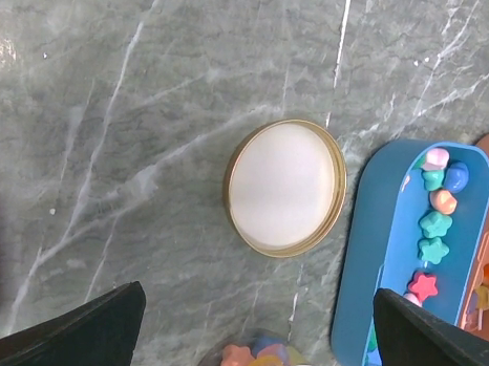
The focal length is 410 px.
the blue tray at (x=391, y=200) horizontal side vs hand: Right.
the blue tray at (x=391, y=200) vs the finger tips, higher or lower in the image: Higher.
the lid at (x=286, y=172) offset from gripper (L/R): Right: 0.5 in.
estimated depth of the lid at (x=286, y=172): 10.1 in.
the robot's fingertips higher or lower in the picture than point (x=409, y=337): Higher.
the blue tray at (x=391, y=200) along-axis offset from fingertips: 4.2 in.
